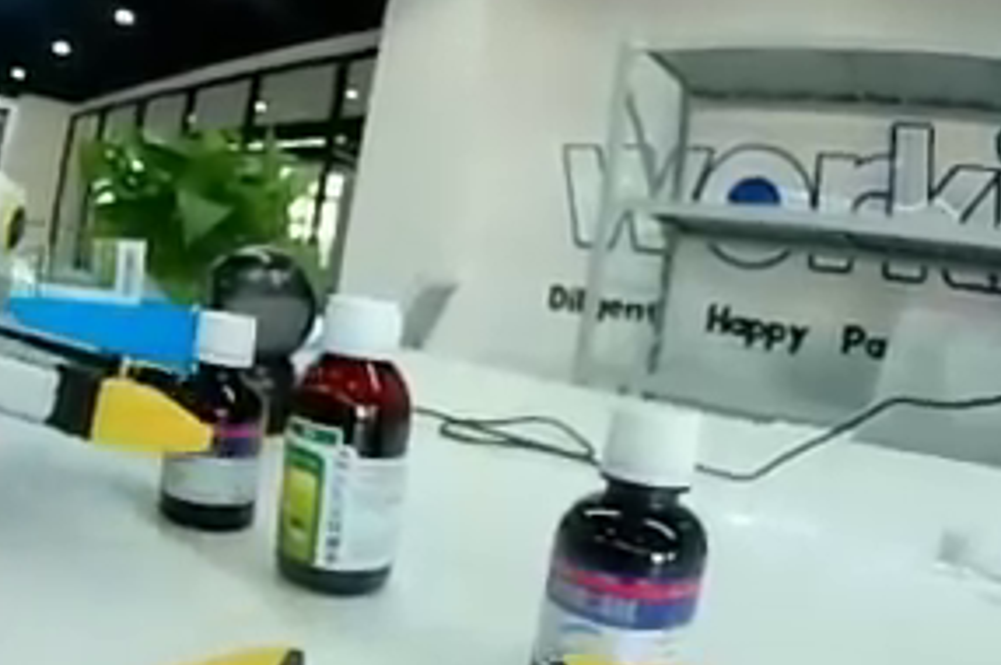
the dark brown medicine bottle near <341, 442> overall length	116 millimetres.
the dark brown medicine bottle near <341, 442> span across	44 millimetres.
